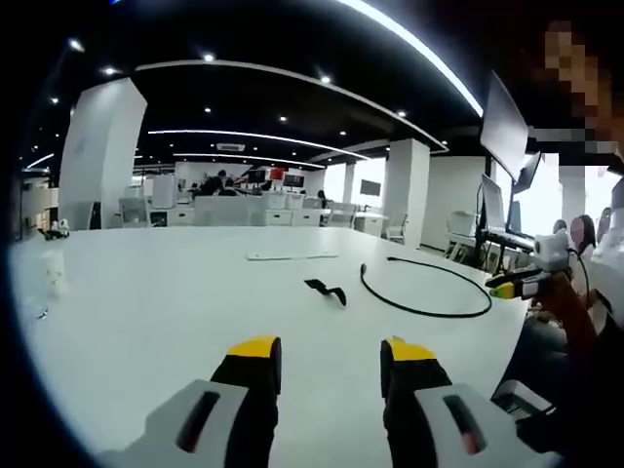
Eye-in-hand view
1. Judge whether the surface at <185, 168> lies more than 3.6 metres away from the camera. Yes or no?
yes
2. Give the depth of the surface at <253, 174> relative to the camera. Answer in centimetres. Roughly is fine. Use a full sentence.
The estimated depth of the surface at <253, 174> from the camera is 496 centimetres.
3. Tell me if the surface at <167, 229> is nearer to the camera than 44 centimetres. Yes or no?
no
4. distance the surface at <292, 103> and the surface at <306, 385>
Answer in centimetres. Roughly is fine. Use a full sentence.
The distance from the surface at <292, 103> to the surface at <306, 385> is 415 centimetres.
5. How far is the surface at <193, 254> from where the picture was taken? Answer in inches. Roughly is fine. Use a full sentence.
In camera coordinates, the surface at <193, 254> has a depth of 20 inches.
